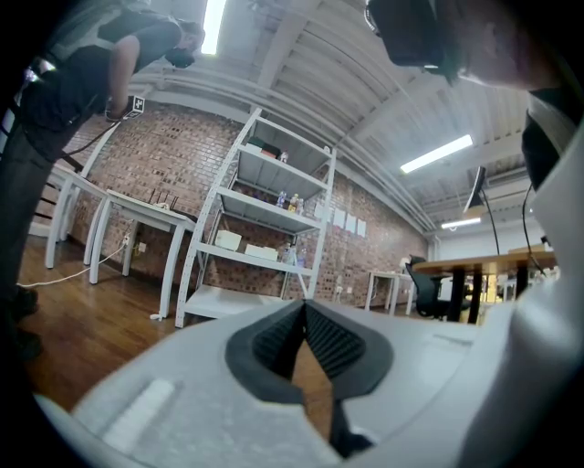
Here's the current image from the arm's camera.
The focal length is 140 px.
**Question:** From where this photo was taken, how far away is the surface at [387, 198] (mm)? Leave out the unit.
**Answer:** 2684

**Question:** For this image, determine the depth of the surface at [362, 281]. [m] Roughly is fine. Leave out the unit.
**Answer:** 2.06

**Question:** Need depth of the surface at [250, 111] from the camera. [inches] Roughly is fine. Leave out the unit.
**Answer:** 60

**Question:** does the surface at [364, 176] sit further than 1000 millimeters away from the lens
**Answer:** Yes

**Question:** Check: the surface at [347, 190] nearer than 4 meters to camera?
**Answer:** Yes

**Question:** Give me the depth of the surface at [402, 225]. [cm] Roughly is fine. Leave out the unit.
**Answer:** 288

